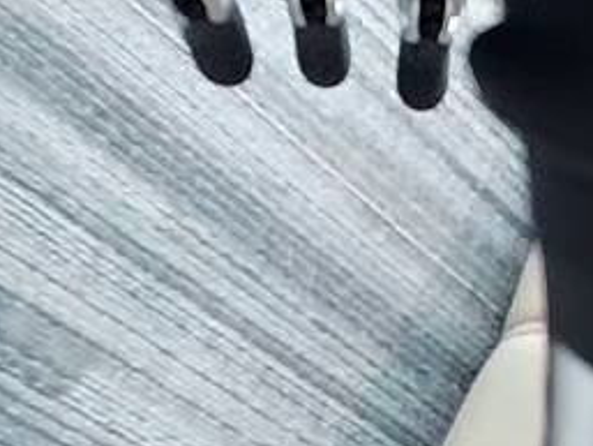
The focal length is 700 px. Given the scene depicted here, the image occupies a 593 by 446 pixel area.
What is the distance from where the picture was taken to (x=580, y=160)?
0.174 feet

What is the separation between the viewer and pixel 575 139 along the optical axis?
5.2cm

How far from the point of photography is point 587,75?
5.1 cm

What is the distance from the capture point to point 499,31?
0.058 meters

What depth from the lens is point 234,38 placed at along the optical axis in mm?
172

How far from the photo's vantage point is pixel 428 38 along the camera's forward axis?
163mm
